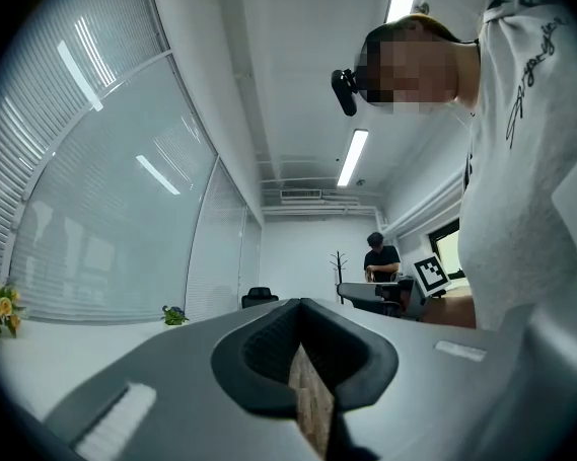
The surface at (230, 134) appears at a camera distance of 1.65 meters.
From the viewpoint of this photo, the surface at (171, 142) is 0.82 meters away.
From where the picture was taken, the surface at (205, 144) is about 1.22 meters away.
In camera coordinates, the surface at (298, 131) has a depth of 2.17 meters.
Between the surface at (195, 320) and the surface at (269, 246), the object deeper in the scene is the surface at (269, 246).
